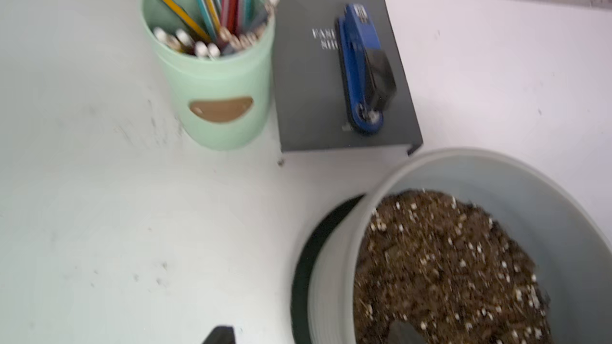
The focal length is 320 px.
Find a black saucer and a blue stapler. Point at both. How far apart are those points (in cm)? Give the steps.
Black saucer: at (300, 272), depth ≈ 34.2 cm
Blue stapler: at (361, 67), depth ≈ 36.1 cm
Difference across the image ≈ 21.9 cm
Depth difference = 36.1 − 34.2 = 1.9 cm
Distance = √(difference across the image² + depth difference²) = √(21.9² + 1.9²) = 22.0 cm
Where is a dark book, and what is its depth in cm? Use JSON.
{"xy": [308, 82], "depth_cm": 38.4}
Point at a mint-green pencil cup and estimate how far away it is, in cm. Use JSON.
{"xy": [218, 93], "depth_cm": 27.6}
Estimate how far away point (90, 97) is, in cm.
37.4
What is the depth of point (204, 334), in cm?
31.1
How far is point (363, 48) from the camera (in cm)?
35.5
